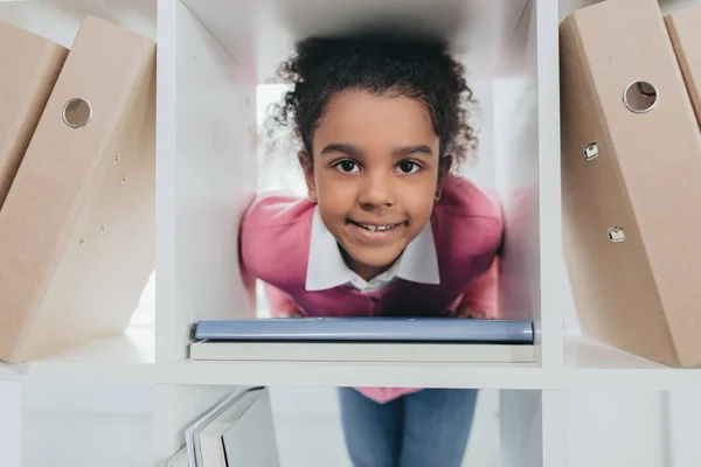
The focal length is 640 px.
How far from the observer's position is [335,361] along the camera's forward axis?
730 mm

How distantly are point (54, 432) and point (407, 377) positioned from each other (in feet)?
2.84

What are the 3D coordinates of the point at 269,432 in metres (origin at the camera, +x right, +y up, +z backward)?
(-0.13, -0.32, -1.02)

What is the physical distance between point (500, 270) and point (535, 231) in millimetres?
320

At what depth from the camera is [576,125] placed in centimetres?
71

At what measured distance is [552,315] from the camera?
2.19 ft

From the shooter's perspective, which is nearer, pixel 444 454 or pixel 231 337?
pixel 231 337

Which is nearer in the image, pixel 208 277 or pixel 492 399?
pixel 208 277

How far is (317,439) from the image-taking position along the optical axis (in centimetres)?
118

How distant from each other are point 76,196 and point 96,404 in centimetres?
66

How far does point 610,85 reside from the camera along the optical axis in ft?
2.11

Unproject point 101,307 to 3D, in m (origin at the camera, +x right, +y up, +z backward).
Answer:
(-0.36, -0.11, -0.93)

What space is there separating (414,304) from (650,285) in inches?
18.2

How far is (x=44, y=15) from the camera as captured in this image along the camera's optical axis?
89 centimetres

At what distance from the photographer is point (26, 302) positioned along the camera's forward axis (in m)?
0.70

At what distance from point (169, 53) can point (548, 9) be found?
0.42 m

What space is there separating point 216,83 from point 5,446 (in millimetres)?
864

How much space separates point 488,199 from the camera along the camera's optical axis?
40.6 inches

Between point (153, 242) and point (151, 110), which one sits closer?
point (151, 110)

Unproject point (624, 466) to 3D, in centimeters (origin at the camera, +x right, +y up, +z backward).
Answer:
(48, -41, -113)

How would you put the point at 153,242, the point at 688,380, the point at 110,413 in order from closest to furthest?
the point at 688,380 < the point at 153,242 < the point at 110,413

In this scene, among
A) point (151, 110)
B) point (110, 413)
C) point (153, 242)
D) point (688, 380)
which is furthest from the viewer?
point (110, 413)

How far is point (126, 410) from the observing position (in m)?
1.21
